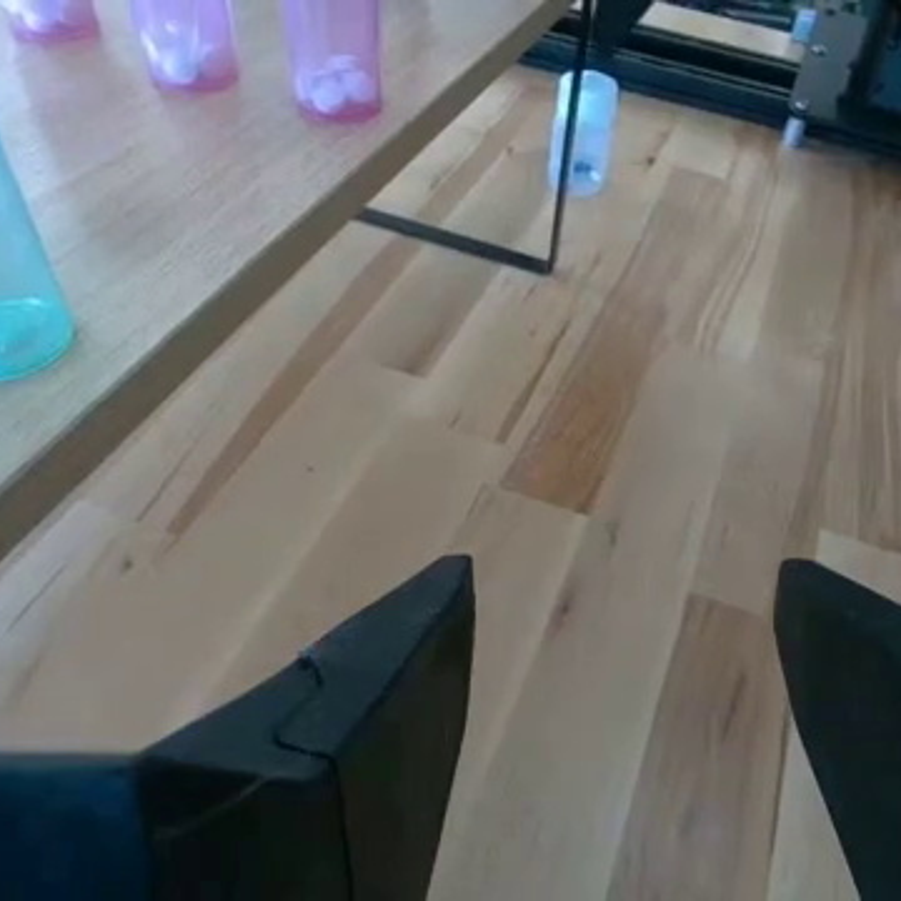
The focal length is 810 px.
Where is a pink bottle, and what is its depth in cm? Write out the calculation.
Position in the image: (336, 96)
Opposite edges: (290, 62), (378, 59)
Span in the image = sqrt((378 - 290)^2 + (62 - 59)^2) = 88 px
Physical span: about 2.2 cm
Depth = focal length * physical span / span in the image = 810 * 2.2 / 88 = 20.3 cm
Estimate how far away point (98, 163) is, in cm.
18.6
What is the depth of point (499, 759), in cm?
25.1
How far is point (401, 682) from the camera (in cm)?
7.0
